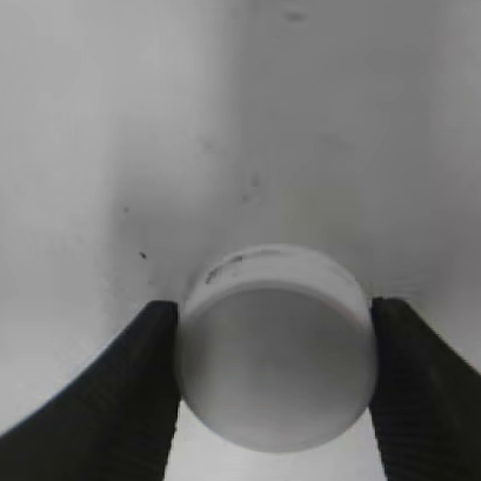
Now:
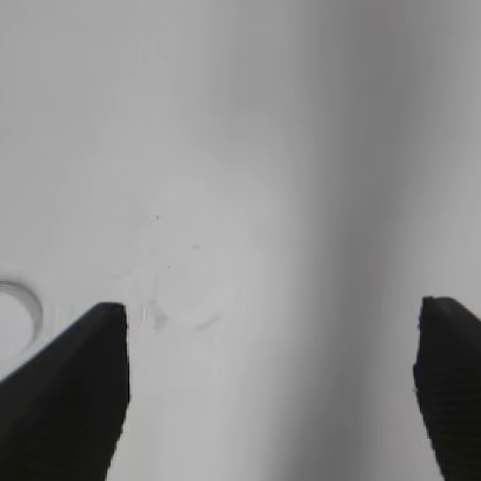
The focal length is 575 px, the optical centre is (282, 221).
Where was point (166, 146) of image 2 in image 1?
out of view
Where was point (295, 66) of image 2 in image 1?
out of view
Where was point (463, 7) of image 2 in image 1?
out of view
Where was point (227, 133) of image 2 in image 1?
out of view
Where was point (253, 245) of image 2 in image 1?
out of view
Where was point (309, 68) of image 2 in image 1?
out of view
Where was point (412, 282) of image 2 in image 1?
out of view
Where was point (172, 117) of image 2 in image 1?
out of view
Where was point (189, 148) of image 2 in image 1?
out of view
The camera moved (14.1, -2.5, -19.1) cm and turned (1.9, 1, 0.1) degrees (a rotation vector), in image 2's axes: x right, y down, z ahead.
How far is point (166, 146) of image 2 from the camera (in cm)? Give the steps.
Match in image 1: out of view, so can't triangulate
Depth by eye ~ 29.7 cm
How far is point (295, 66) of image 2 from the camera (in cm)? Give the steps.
Match in image 1: out of view, so can't triangulate
Depth by eye ~ 28.8 cm
